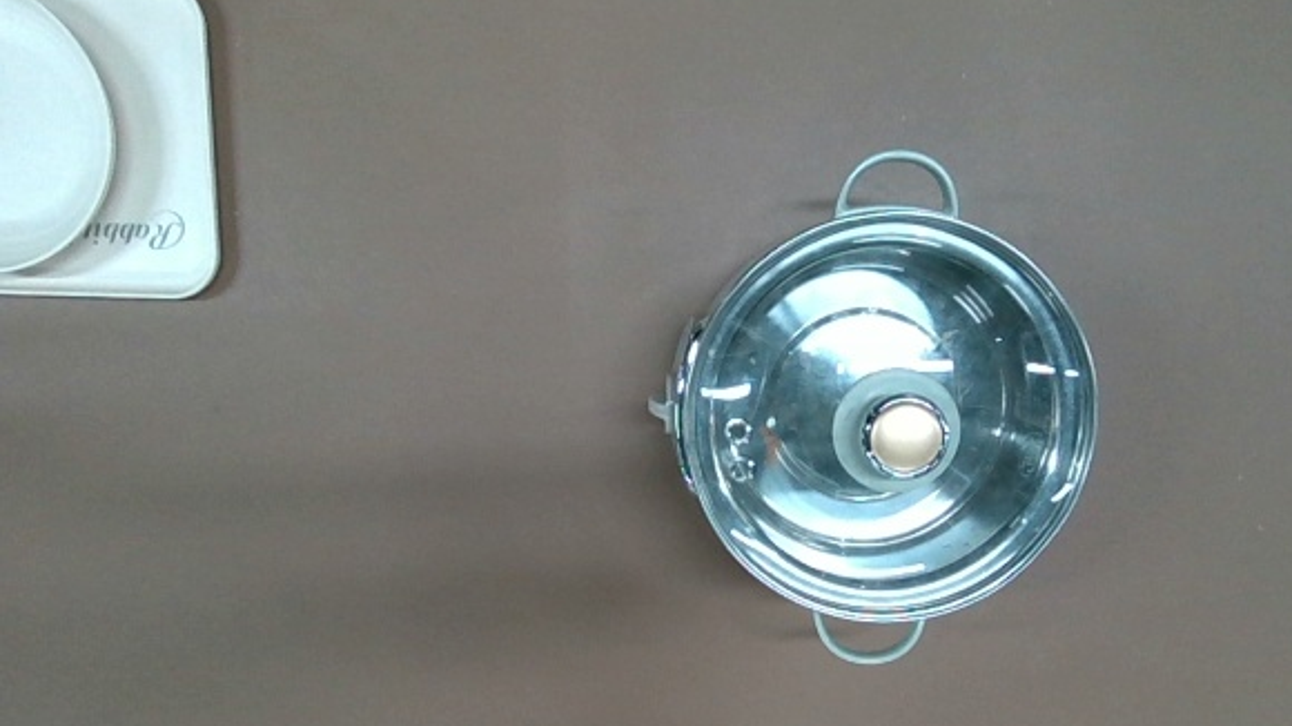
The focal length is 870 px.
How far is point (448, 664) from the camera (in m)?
0.67
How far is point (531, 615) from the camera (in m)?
0.66
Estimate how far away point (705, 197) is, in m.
0.61
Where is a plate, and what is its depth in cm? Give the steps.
Pixel: (56, 121)
Opposite edges: (57, 21), (57, 252)
Size in the image = 252 - 21 = 231 px
Physical size ≈ 15.7 cm
Distance = focal length × physical size / size in the image = 870 × 15.7 / 231 = 59.1 cm
